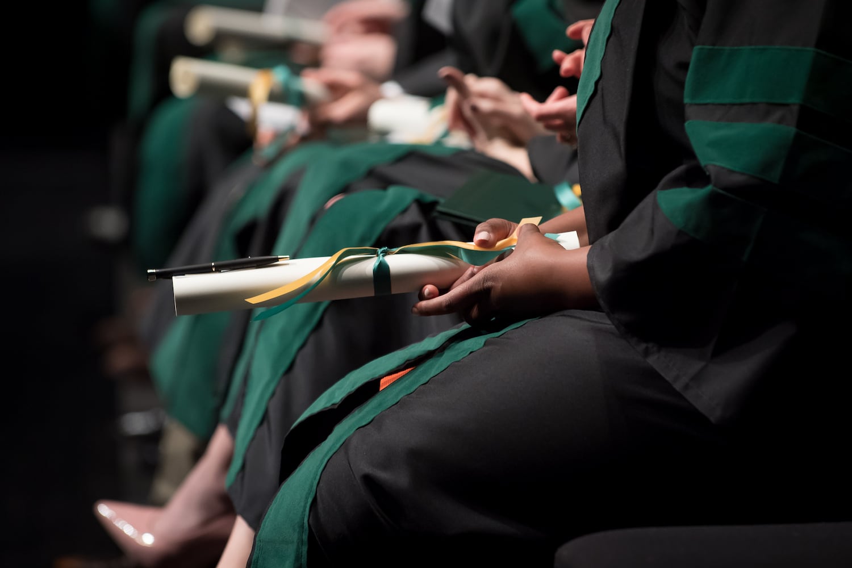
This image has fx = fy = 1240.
- range to the yellow ribbon on diploma at (376, 250): 1194mm
- the black pen camera range: 1157mm
- depth of the surface at (801, 228): 1017mm
- real distance the black pen at (214, 267) to the yellow ribbon on diploma at (376, 250): 154mm
- the surface at (543, 359) depth (from camera): 1093mm
- depth of the surface at (832, 125): 1013mm
- the surface at (371, 465) depth: 1093mm
